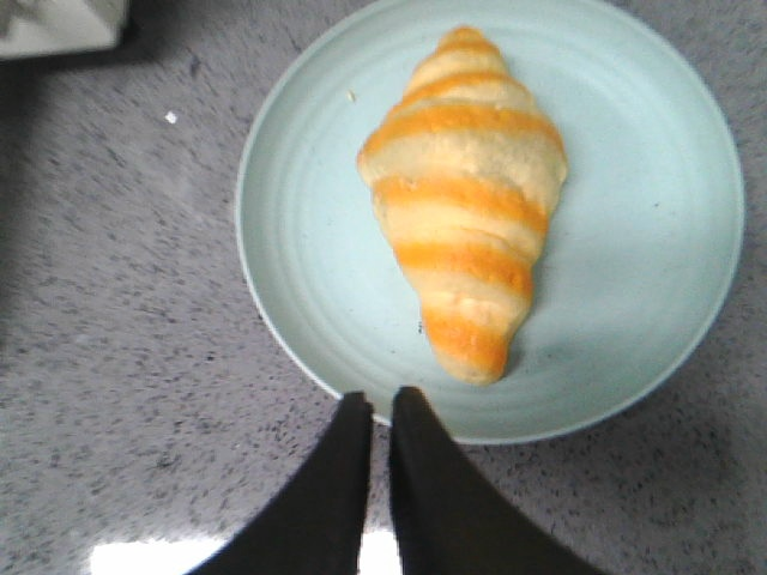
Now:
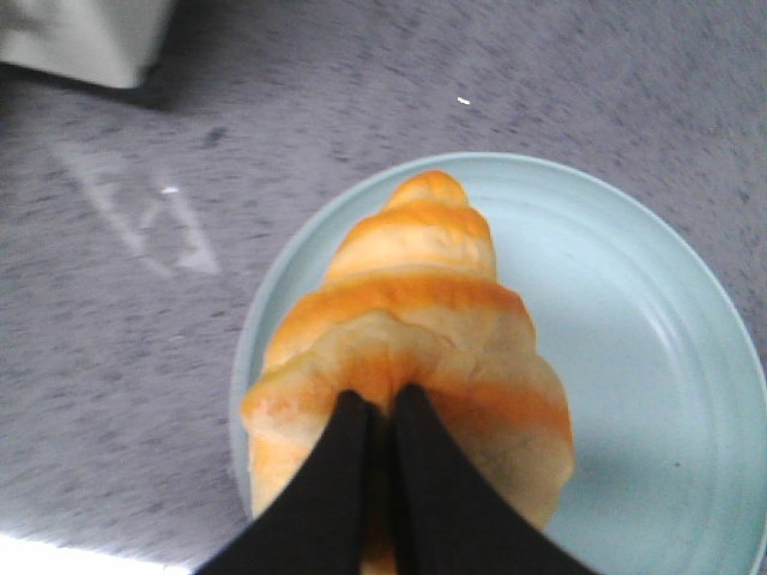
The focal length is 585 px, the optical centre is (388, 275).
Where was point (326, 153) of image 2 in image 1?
[284, 48]
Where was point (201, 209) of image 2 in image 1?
[196, 123]
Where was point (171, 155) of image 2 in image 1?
[166, 91]
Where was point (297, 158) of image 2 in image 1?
[262, 60]
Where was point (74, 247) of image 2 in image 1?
[114, 181]
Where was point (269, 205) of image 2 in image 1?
[249, 104]
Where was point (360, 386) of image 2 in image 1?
moved
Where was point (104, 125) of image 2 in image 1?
[112, 86]
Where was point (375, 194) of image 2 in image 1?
[321, 57]
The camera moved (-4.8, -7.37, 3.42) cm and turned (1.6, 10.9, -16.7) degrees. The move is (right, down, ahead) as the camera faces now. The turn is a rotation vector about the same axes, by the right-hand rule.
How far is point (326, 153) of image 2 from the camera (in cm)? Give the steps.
In image 1: (284, 48)
Lens distortion: small
Corrected for the turn = (284, 48) rotated by (-1.6, -10.9, 16.7) degrees = (239, 20)
Parallax in y = 20 - 153 = -133 px
Pixels from centre = 20 - 275 = -255 px
Depth = (focal length * move down - pixels from centre * move ahead) / parallax = (585 * (-7.37) - (-255) * 3.42) / (-133) = (-4311.45 - (-872.1)) / (-133) = -3439.35 / (-133) = 25.9 cm
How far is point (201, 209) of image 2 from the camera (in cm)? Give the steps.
In image 1: (196, 123)
Lens distortion: small
Corrected for the turn = (196, 123) rotated by (-1.6, -10.9, 16.7) degrees = (122, 60)
Parallax in y = 60 - 209 = -149 px
Pixels from centre = 60 - 275 = -215 px
Depth = (focal length * move down - pixels from centre * move ahead) / parallax = (585 * (-7.37) - (-215) * 3.42) / (-149) = (-4311.45 - (-735.3)) / (-149) = -3576.15 / (-149) = 24.0 cm
